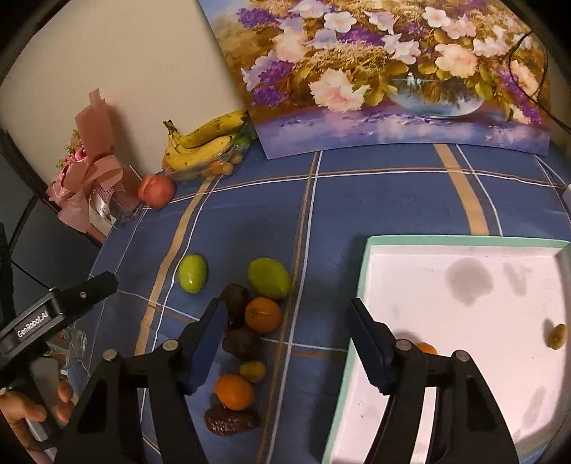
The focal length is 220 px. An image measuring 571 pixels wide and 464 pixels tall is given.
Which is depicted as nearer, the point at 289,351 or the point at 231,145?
the point at 289,351

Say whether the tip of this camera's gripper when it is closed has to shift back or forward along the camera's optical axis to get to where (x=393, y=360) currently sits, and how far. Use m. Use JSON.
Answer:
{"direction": "back", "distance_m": 0.062}

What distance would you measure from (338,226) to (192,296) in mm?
208

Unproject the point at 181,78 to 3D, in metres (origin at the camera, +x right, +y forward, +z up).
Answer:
(-0.217, 0.323, 0.352)

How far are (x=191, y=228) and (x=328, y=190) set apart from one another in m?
0.233

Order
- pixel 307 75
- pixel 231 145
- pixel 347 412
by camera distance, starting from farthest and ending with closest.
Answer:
1. pixel 231 145
2. pixel 307 75
3. pixel 347 412

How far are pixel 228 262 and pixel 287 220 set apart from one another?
9.4 cm

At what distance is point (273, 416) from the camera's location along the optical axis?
16.1 centimetres

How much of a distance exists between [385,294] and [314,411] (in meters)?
0.127

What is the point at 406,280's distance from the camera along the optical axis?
0.607 feet

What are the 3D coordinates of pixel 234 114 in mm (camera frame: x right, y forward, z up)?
(-88, 330, 232)

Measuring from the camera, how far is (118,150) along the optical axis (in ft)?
1.624

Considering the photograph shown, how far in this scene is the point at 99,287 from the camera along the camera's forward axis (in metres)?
0.118

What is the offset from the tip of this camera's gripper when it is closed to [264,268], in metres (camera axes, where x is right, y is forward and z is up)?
(-0.020, 0.088, 0.014)

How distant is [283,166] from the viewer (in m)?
0.347

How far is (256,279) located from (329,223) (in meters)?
0.107

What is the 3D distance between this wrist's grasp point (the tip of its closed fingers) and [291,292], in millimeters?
98

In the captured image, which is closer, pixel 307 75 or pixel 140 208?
pixel 307 75

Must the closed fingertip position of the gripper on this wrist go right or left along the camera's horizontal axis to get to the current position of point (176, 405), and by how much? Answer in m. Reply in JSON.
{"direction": "left", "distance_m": 0.033}

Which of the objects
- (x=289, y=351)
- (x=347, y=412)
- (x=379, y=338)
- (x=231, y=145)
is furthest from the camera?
(x=231, y=145)

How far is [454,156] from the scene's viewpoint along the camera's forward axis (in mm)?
232

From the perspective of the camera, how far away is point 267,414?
163mm

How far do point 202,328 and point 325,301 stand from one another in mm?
146

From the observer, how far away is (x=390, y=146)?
28.9 centimetres

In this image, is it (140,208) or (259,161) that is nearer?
(259,161)

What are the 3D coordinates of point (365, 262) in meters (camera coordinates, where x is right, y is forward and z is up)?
(0.072, 0.184, -0.015)

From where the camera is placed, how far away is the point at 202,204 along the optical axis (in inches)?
14.57
